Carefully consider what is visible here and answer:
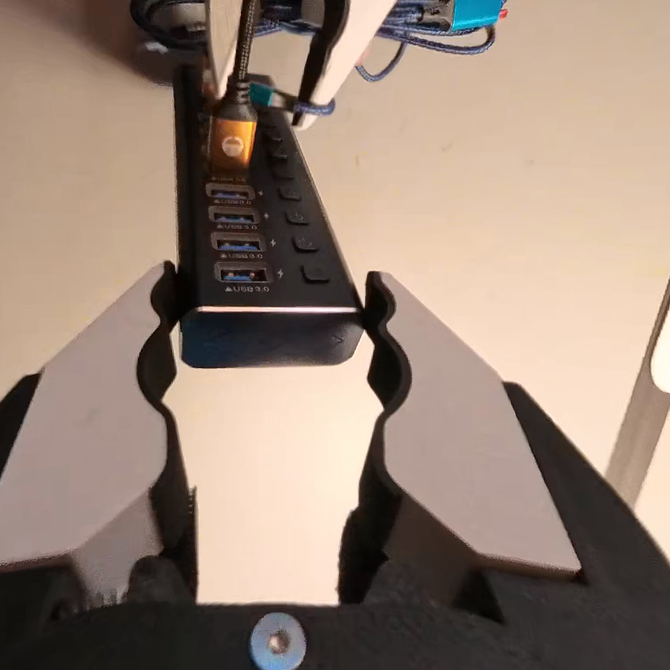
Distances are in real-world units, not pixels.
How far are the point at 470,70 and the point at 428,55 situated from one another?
31 mm

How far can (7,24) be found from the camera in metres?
0.209

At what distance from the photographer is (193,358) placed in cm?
12.4

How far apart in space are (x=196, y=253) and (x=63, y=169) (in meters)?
0.161

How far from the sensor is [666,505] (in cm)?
46.6

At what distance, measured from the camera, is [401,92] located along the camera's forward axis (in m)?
0.292

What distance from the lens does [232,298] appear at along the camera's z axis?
0.391 ft

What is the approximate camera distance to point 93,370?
8.8cm

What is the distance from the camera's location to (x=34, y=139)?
0.736 ft

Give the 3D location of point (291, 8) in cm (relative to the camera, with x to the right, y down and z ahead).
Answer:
(-2.1, -14.5, 20.5)

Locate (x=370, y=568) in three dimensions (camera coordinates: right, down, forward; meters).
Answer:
(0.021, 0.163, 0.353)

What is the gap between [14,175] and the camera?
0.225 meters

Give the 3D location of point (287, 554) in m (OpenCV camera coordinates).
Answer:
(-0.036, 0.149, 0.337)

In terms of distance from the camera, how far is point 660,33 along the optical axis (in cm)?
35.0
